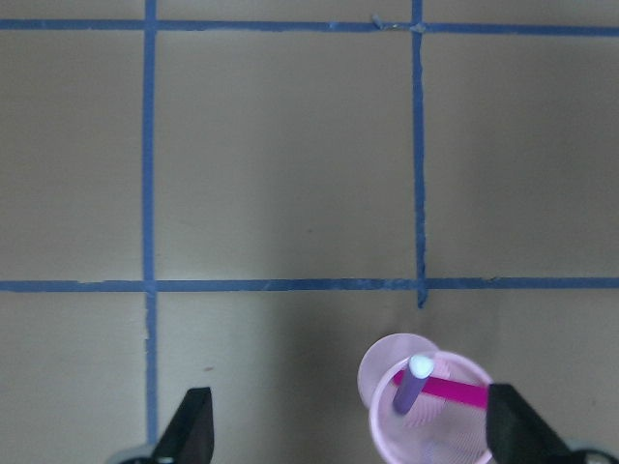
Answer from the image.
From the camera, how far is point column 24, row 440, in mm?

391 millimeters

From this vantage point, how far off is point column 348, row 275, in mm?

402 millimeters

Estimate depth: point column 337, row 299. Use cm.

40.1 centimeters

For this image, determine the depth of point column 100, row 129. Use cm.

40.5 centimeters

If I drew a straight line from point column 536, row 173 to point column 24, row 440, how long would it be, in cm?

51.5 centimeters

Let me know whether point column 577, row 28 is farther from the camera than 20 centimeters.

Yes

